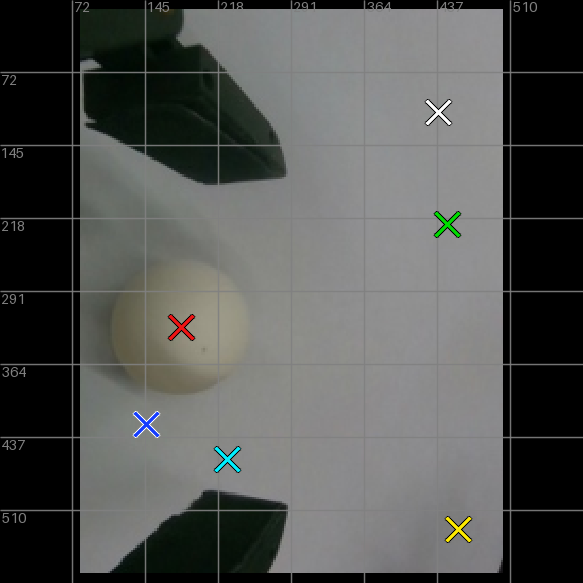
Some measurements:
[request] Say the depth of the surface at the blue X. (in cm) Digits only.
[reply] 13.4
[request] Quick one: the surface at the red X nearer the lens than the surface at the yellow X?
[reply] Yes
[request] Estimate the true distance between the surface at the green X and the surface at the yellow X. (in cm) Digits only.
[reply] 25.7
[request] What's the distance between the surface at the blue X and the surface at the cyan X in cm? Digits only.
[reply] 4.2
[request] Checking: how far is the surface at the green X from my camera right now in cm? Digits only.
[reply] 24.1
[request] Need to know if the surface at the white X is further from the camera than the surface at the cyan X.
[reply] Yes
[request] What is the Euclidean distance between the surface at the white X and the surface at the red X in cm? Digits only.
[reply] 19.8
